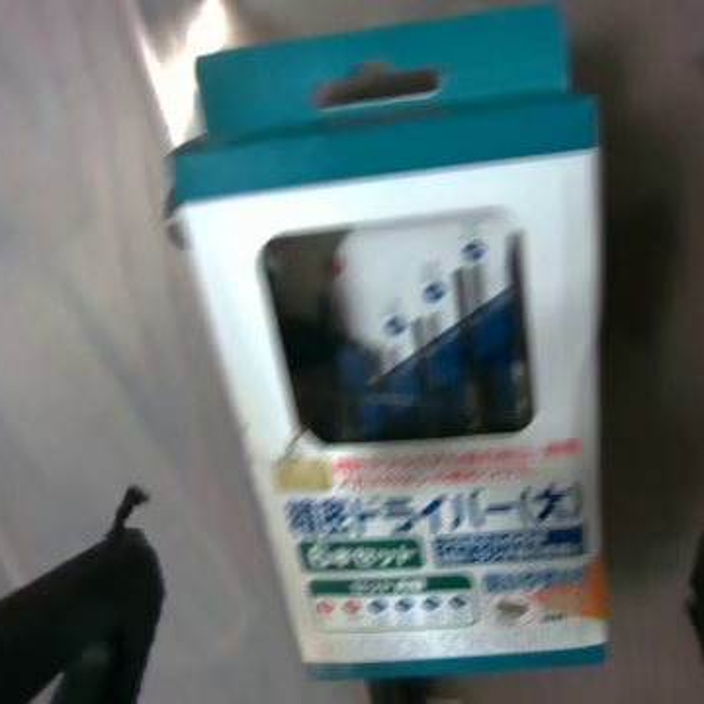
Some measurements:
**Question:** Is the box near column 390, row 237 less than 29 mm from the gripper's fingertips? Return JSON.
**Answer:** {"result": false}

